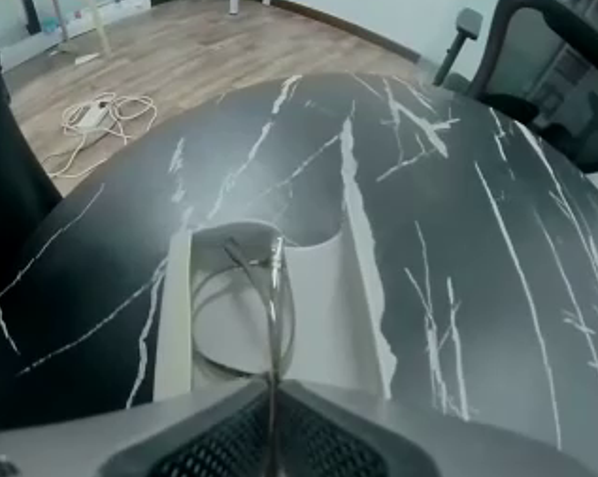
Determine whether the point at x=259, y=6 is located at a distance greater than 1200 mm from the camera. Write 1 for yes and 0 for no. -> 1
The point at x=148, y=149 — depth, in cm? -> 19.3 cm or so.
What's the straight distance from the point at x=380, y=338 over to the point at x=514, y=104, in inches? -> The distance is about 30.0 in.
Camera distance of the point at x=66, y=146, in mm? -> Looks like 1000 mm.
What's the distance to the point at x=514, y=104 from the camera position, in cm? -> The camera is 58.9 cm from the point at x=514, y=104.
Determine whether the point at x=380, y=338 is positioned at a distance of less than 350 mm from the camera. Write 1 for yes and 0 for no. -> 1
